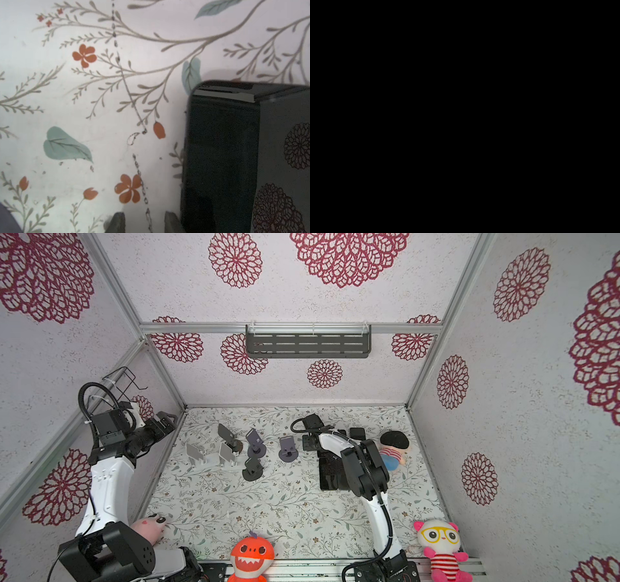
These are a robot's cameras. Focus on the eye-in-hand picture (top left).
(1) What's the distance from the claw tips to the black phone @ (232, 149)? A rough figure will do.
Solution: 6cm.
